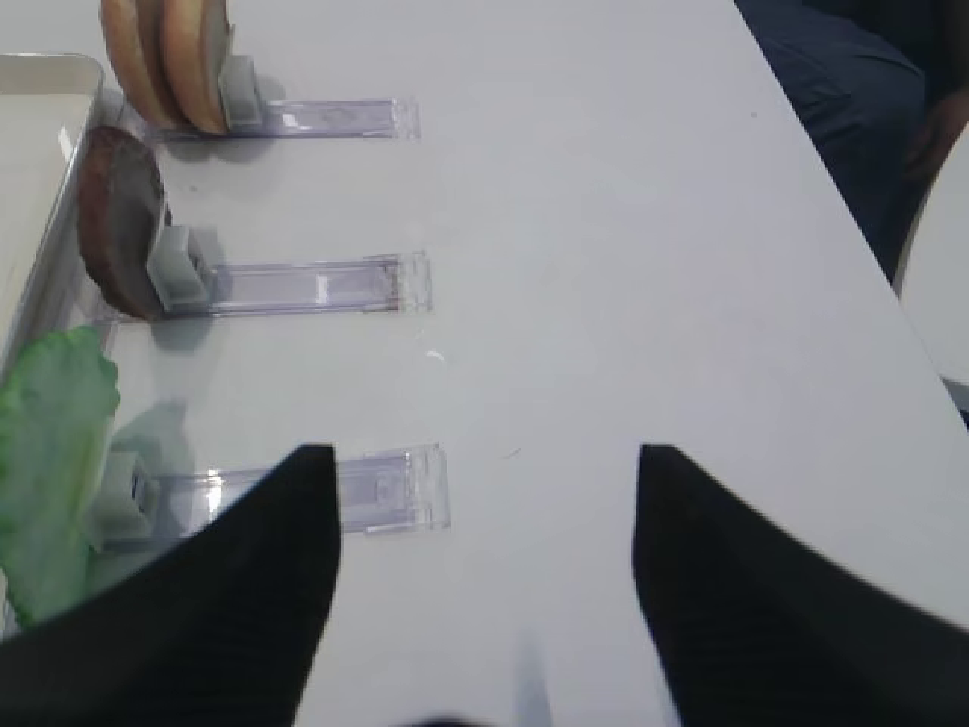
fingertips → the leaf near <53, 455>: 210 millimetres.
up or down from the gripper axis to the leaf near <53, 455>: Down.
